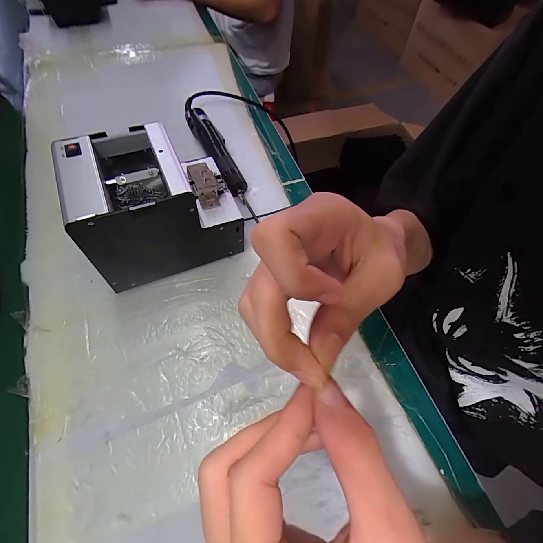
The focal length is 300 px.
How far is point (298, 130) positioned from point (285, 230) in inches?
46.88

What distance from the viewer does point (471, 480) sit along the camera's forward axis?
1.068ft

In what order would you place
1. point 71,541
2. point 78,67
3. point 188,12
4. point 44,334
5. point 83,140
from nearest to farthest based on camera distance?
1. point 71,541
2. point 83,140
3. point 44,334
4. point 78,67
5. point 188,12

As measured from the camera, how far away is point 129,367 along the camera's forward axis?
359mm

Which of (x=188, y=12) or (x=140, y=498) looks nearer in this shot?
(x=140, y=498)

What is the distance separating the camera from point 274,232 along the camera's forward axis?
116 mm

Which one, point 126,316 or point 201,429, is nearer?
point 201,429

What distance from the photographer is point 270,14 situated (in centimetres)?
94.3

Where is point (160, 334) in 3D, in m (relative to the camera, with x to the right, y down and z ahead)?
(-0.140, 0.079, 0.381)

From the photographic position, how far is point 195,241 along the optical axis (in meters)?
0.384

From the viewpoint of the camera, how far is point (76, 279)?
414mm

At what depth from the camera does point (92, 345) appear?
14.49 inches

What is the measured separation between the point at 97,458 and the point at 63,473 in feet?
0.105

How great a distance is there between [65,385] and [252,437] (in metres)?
0.320

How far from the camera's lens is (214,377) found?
14.15 inches

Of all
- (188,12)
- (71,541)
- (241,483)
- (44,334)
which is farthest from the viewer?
(188,12)

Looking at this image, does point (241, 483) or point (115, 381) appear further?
point (115, 381)

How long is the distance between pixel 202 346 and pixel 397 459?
0.827 feet

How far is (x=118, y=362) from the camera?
0.361 metres

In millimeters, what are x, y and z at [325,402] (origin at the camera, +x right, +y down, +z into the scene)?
(21, 53, 122)

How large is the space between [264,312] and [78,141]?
337 mm

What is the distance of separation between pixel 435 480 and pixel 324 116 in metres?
1.214

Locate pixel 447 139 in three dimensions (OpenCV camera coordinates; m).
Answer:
(0.150, -0.113, 0.259)
